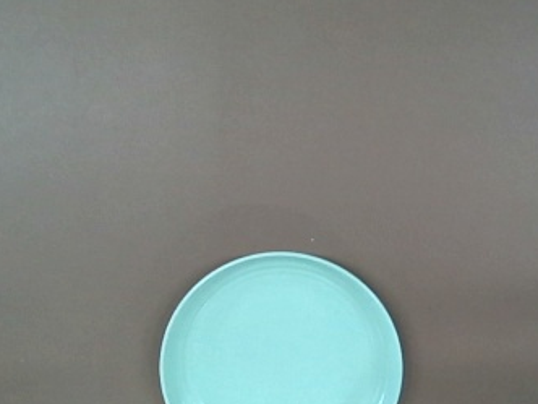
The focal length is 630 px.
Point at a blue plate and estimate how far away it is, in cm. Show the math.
Position in the image: (282, 356)
Edges: (161, 368), (401, 368)
Size in the image = 401 - 161 = 240 px
True size ≈ 19.8 cm
Depth = focal length · true size / size in the image = 630 · 19.8 / 240 = 52.0 cm
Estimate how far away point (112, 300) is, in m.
0.529
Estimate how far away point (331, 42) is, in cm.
50.0
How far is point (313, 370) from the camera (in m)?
0.536
